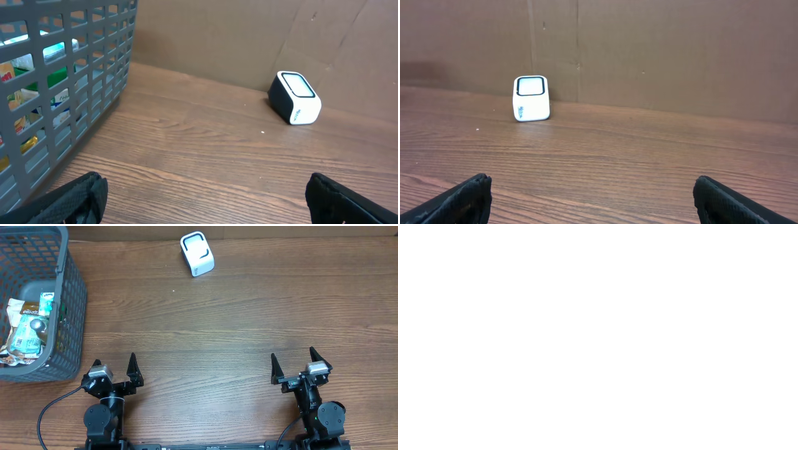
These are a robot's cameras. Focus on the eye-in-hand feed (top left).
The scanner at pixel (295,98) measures 0.142 metres across.
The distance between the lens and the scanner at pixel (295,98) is 0.459 metres.
